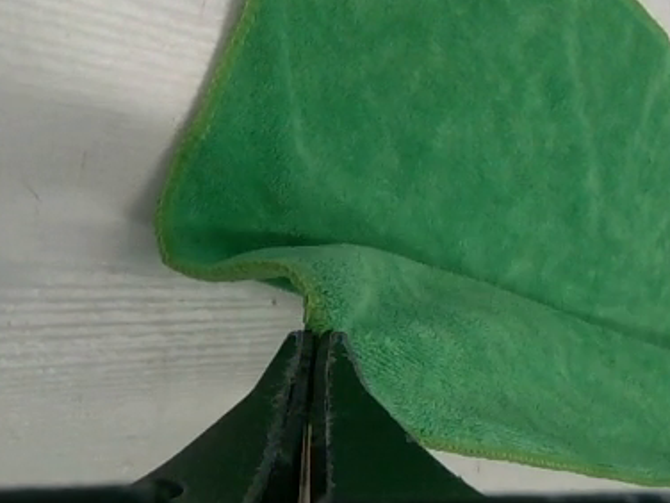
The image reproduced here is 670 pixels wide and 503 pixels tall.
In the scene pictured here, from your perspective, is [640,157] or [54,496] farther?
[640,157]

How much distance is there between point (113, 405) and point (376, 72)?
0.14 meters

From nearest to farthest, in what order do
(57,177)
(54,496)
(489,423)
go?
1. (54,496)
2. (57,177)
3. (489,423)

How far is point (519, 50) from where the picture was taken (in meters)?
0.28

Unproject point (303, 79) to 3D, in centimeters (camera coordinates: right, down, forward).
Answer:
(-1.0, -5.8, 23.3)

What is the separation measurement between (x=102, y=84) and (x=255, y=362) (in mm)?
108

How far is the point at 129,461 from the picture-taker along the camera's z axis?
9.24 inches

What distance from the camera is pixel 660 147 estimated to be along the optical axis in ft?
1.14

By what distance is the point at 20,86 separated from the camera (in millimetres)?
192

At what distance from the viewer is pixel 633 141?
33.4cm

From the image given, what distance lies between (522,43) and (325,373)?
0.21 metres

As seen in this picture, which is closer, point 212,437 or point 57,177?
point 212,437

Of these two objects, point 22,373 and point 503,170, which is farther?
point 503,170

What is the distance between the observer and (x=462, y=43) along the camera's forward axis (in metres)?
0.27

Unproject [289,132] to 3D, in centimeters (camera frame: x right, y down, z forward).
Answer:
(-1.5, -4.0, 23.4)

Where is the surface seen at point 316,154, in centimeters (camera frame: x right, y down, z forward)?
(-0.6, -3.4, 24.2)

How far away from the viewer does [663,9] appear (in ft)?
1.07

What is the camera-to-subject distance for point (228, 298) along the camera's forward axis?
0.24 metres

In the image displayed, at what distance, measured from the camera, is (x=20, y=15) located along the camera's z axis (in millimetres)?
187

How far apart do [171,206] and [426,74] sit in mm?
109

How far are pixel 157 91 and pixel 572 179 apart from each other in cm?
19.4

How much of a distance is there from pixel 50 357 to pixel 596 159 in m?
0.25

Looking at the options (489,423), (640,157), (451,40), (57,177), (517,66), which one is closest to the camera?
(57,177)
